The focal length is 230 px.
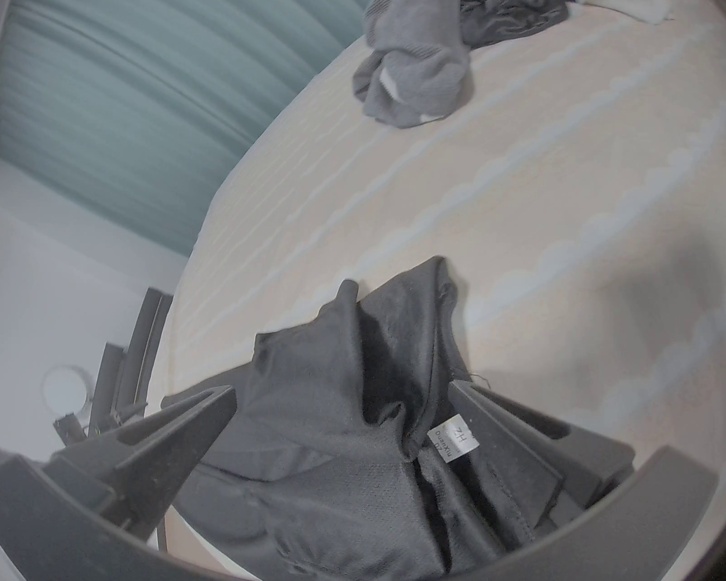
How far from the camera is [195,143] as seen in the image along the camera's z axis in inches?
43.90

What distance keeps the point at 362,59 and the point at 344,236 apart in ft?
1.877

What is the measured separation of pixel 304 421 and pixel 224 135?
5.476 feet

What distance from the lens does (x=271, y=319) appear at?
0.252m

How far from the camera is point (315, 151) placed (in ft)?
1.144

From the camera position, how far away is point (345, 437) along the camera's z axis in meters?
0.122

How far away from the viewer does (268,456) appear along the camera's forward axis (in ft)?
0.551

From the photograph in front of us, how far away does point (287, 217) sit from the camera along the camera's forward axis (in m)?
0.321

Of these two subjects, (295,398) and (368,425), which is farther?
(295,398)

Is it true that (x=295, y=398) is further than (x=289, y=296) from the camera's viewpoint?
No

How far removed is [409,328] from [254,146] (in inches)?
47.98

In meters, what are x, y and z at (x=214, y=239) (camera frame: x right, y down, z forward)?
(-0.472, -0.158, 0.643)

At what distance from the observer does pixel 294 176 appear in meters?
0.370

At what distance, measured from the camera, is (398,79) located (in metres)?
0.173

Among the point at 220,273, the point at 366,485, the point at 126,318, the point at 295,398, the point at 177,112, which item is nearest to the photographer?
the point at 366,485

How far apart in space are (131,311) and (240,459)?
258.1 cm

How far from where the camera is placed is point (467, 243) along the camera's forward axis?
141mm

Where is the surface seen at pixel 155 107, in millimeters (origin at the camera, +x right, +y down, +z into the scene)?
(-1240, -1103, 828)

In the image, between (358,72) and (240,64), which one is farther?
(240,64)

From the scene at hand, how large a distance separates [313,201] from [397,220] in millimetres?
148

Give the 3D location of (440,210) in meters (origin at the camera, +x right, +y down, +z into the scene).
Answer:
(0.057, -0.057, 0.161)

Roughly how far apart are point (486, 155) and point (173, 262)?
275.7 centimetres

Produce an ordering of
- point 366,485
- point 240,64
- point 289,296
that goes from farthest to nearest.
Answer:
point 240,64 > point 289,296 > point 366,485
